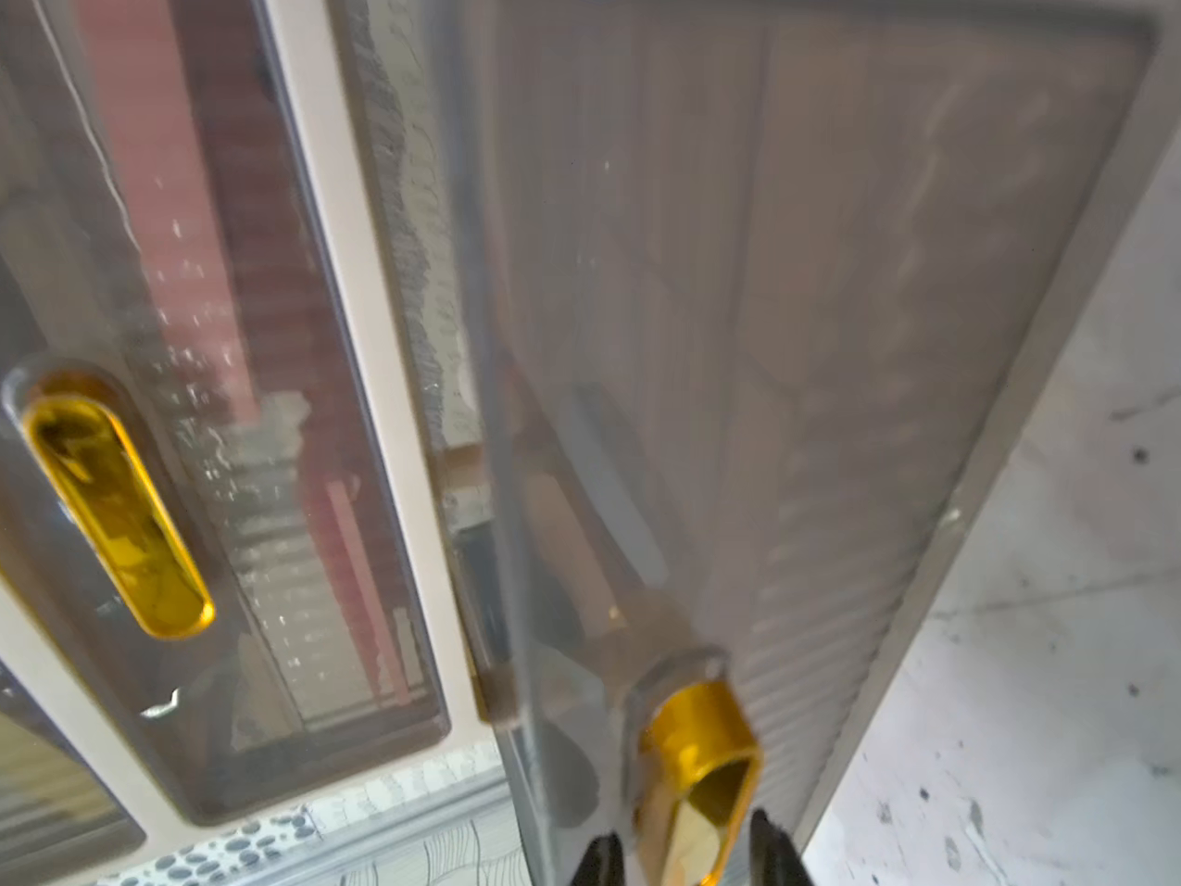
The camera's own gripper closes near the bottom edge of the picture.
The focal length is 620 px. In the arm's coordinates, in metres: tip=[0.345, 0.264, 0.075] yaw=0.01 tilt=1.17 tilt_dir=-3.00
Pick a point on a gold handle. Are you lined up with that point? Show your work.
Gold handle: at (75, 436)
Where the gripper would land if it went straight down: (978, 735)
Error right in the image ~ -0.074 m
Error up in the image ~ 0.049 m
Image right, in the arm's axes = (cos(yaw), sin(yaw)) = (cos(0.01), sin(0.01)) = (1.000, 0.010)
Image up, in the arm's axes = (-sin(yaw), cos(yaw)) = (-0.010, 1.000)
Move = error right * image right + error up * image up = -0.074 * (1.000, 0.010) + 0.049 * (-0.010, 1.000) = (-0.074, 0.048) m
Target = tip + move = (0.345, 0.264) + (-0.074, 0.048) = (0.271, 0.312) m
Distance to move = sqrt((-0.074)**2 + 0.048**2) = 0.088 m
Lined up (within 0.02 m)? 0.088 >= 0.02, so no
